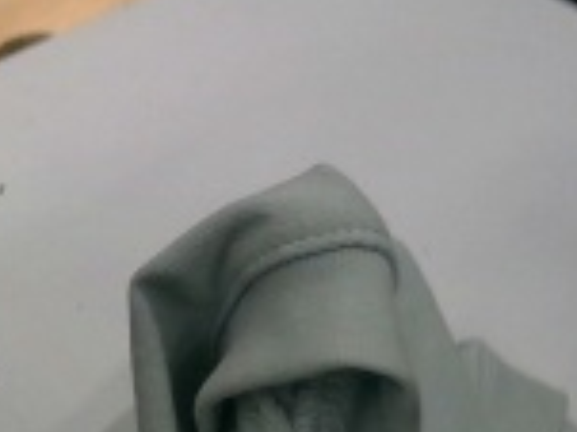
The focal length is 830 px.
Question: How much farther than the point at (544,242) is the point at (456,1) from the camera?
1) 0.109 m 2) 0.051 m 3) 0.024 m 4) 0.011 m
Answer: 1) 0.109 m

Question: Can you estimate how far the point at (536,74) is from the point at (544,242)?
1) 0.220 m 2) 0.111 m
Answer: 2) 0.111 m

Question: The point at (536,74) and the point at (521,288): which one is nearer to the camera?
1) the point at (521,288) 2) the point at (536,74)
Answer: 1) the point at (521,288)

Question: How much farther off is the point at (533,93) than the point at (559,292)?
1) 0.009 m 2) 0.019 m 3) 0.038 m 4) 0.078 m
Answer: 4) 0.078 m

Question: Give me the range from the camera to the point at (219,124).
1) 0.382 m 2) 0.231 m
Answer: 1) 0.382 m

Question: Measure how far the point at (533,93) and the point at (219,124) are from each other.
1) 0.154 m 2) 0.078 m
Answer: 1) 0.154 m

